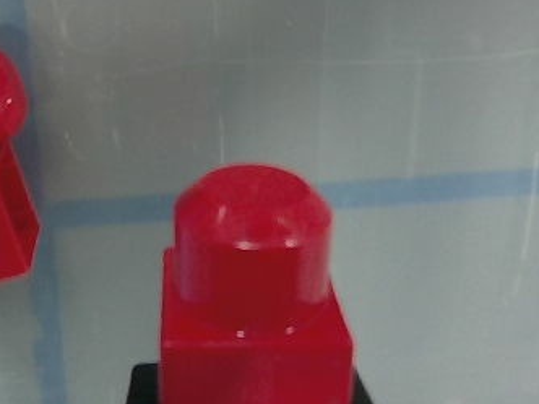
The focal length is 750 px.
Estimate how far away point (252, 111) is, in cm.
23.8
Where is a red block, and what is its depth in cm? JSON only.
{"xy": [257, 343], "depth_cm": 12.2}
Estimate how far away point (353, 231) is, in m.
0.256
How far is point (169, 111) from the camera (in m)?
0.235
